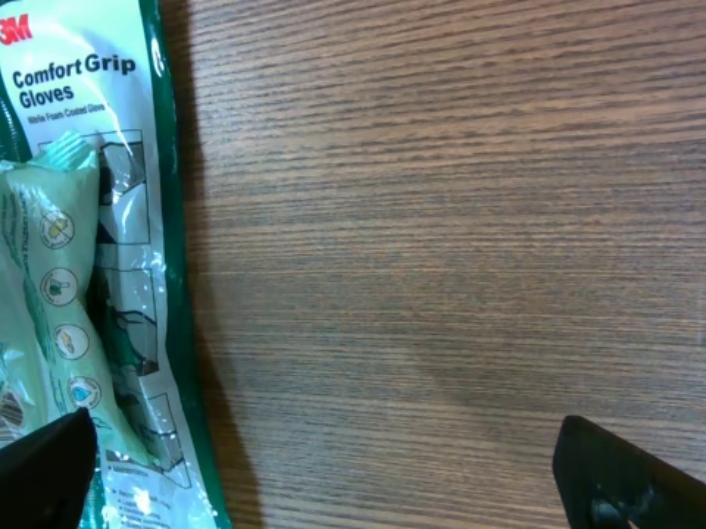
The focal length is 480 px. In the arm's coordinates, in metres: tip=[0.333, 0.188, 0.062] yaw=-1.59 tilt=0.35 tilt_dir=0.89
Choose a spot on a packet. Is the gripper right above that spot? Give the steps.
Packet: pixel (11, 72)
Going straight down, the gripper lands at: (385, 321)
Error right in the image ≈ -0.133 m
Error up in the image ≈ 0.084 m
Image right, in the arm's axes = (cos(yaw), sin(yaw)) = (cos(-1.59), sin(-1.59)) = (-0.019, -1.000)
Image up, in the arm's axes = (-sin(yaw), cos(yaw)) = (1.000, -0.019)
Move = error right · image right + error up · image up = -0.133 · (-0.019, -1.000) + 0.084 · (1.000, -0.019) = (0.087, 0.131) m
Goal = tip + move = (0.333, 0.188) + (0.087, 0.131) = (0.420, 0.319) m
Distance to move = √(0.087² + 0.131²) = 0.157 m
Lined up (within 0.02 m)? 0.157 ≥ 0.02, so no
